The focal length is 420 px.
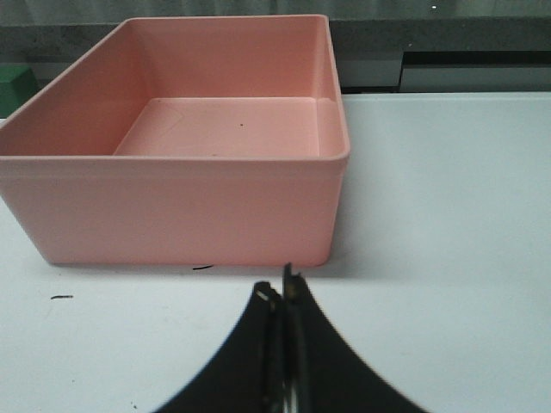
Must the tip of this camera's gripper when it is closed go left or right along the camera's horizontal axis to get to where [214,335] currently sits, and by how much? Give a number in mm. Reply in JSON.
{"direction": "left", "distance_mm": 40}

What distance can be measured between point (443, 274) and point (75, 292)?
26.6 centimetres

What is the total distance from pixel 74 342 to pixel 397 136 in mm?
366

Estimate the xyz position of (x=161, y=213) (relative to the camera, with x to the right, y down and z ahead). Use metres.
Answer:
(-0.075, 0.012, 0.284)

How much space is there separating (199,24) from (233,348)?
0.491 metres

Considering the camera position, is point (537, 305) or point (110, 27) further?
point (110, 27)

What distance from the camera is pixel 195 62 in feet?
1.747

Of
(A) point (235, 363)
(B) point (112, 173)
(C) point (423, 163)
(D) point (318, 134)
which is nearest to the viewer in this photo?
(A) point (235, 363)

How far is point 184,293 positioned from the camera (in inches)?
11.89

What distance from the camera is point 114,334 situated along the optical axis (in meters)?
0.277

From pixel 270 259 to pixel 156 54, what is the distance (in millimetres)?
342

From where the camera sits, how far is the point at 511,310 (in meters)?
0.283

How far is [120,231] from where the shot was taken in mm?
298

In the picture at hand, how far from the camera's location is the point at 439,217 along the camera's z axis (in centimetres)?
36.2

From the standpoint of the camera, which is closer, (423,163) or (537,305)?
(537,305)

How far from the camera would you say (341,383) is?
2.68 inches

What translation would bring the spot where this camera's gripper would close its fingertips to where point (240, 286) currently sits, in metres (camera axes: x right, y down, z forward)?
(-0.026, 0.033, 0.189)

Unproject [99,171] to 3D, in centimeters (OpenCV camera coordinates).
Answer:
(-10.7, -1.5, 26.3)

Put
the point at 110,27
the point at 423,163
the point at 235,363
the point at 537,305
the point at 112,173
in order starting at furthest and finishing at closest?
the point at 110,27
the point at 423,163
the point at 537,305
the point at 112,173
the point at 235,363

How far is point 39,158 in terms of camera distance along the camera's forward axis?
0.260m

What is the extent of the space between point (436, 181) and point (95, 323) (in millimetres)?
313

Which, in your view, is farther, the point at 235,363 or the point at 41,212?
the point at 41,212

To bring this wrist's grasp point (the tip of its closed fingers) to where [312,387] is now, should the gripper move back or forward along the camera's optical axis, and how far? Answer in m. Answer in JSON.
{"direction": "back", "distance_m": 0.050}

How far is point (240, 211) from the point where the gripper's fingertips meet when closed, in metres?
0.166

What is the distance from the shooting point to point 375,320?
0.918ft

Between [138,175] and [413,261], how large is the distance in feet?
0.681

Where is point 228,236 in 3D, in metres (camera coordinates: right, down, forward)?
(-0.031, 0.028, 0.296)
